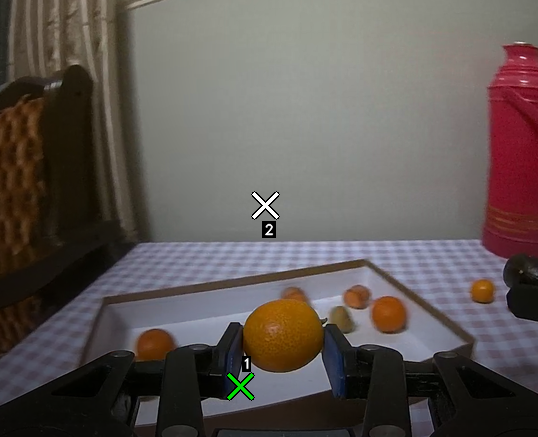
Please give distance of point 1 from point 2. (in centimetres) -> ~45.7 centimeters
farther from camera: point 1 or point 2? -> Point 2
